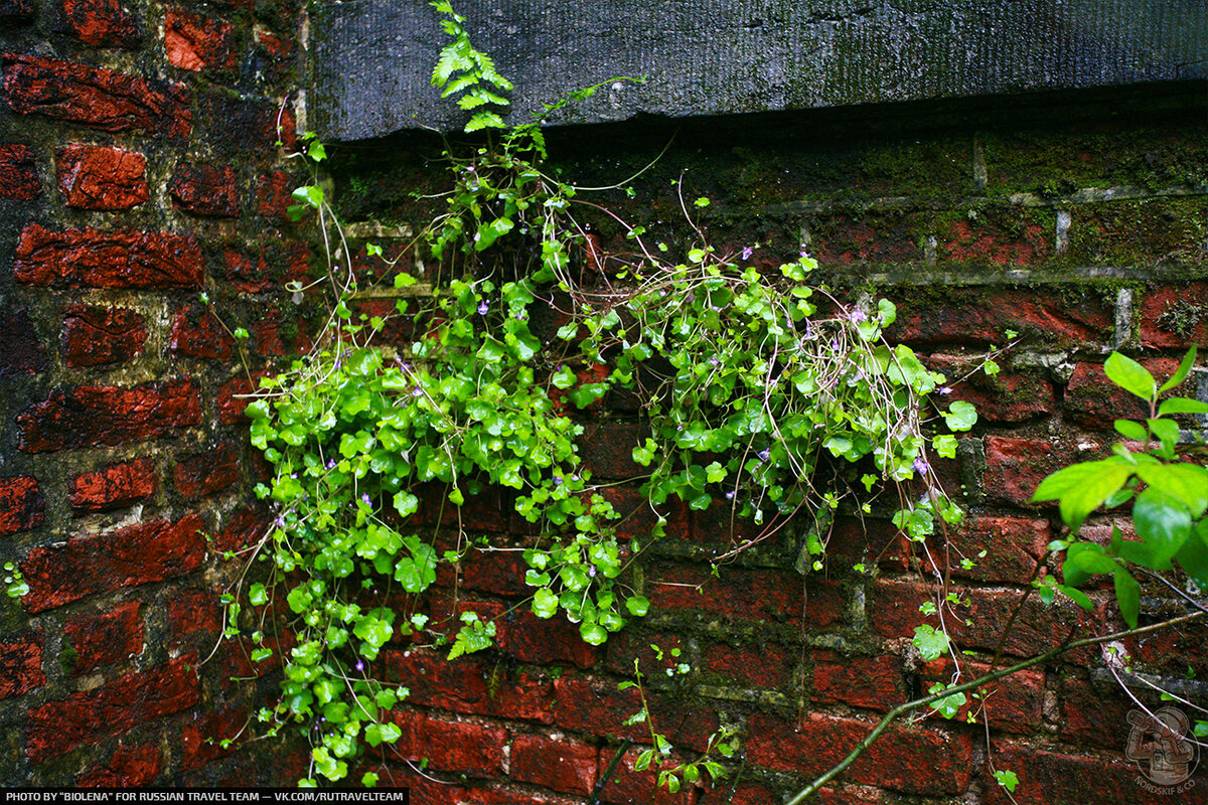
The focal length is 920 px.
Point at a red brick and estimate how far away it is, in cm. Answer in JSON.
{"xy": [880, 758], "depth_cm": 88.1}
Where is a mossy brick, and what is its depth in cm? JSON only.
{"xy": [108, 260], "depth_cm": 85.7}
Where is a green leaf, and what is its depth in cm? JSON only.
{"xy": [1083, 488], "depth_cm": 58.8}
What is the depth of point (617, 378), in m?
0.915
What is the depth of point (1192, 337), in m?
0.801
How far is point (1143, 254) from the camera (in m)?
0.812
